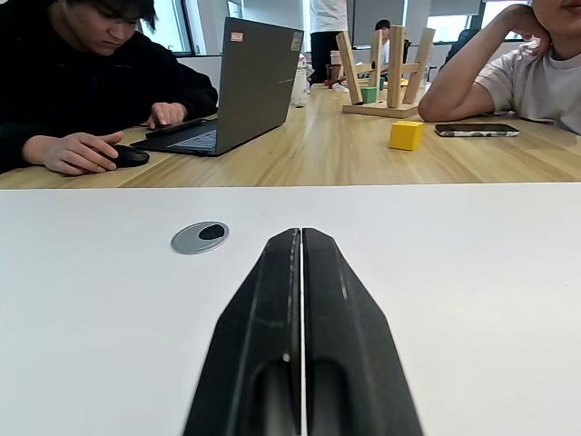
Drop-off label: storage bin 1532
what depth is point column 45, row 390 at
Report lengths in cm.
16.2
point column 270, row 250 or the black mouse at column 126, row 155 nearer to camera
point column 270, row 250
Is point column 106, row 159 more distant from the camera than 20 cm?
Yes.
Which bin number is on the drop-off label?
The drop-off label says bin 1532.
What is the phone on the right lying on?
The wooden table
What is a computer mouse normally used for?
Moving a pointer and clicking
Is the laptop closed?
No, the laptop is open.
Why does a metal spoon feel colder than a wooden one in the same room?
Metal conducts heat away from your hand faster than wood does.
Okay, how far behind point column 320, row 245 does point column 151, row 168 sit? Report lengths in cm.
40.4
